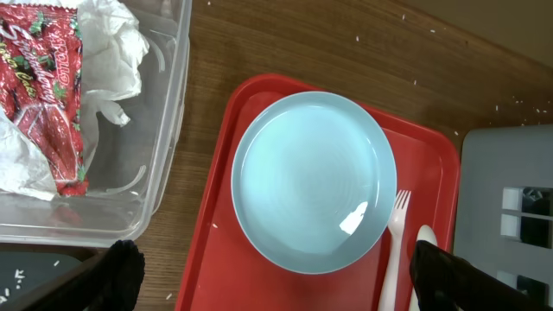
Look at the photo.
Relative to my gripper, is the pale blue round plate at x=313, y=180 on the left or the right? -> Right.
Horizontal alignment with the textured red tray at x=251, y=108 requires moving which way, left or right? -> Left.
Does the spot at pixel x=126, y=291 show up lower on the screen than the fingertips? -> Yes.
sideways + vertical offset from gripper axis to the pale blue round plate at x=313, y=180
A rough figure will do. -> 4 cm to the right; 8 cm down.
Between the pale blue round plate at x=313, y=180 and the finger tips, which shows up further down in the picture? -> The finger tips.
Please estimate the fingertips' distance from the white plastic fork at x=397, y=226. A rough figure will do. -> 28 cm.
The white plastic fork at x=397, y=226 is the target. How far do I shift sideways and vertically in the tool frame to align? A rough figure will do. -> 14 cm to the right; 15 cm down.
